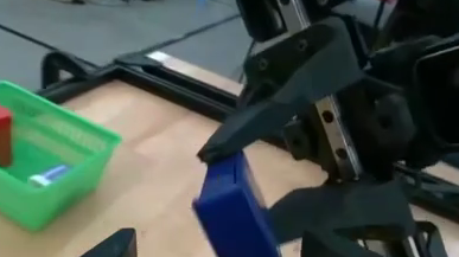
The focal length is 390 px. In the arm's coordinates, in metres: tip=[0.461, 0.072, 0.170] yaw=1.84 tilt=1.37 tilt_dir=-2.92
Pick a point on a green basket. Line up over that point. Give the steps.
Green basket: at (58, 139)
Where the gripper would land: (216, 244)
Offset right in the image ≈ -0.107 m
Offset up in the image ≈ 0.264 m
Image right, in the arm's axes = (cos(yaw), sin(yaw)) = (cos(1.84), sin(1.84)) = (-0.266, 0.964)
Image up, in the arm's axes = (-sin(yaw), cos(yaw)) = (-0.964, -0.266)
Move = offset right × image right + offset up × image up = -0.107 × (-0.266, 0.964) + 0.264 × (-0.964, -0.266) = (-0.226, -0.173) m
Target = tip + move = (0.461, 0.072) + (-0.226, -0.173) = (0.235, -0.101) m
Length of the move = √((-0.226)² + (-0.173)²) = 0.285 m
Lined up to begin with (within 0.02 m)? 0.285 ≥ 0.02, so no
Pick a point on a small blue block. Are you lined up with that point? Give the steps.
Small blue block: at (230, 210)
Where the gripper would land: (216, 244)
Offset right in the image ≈ 0.002 m
Offset up in the image ≈ 0.006 m
Image right, in the arm's axes = (cos(yaw), sin(yaw)) = (cos(1.84), sin(1.84)) = (-0.266, 0.964)
Image up, in the arm's axes = (-sin(yaw), cos(yaw)) = (-0.964, -0.266)
Move = offset right × image right + offset up × image up = 0.002 × (-0.266, 0.964) + 0.006 × (-0.964, -0.266) = (-0.006, 0.000) m
Target = tip + move = (0.461, 0.072) + (-0.006, 0.000) = (0.455, 0.072) m
Length of the move = √((-0.006)² + 0.000²) = 0.006 m
Lined up (within 0.02 m)? 0.006 < 0.02, so yes
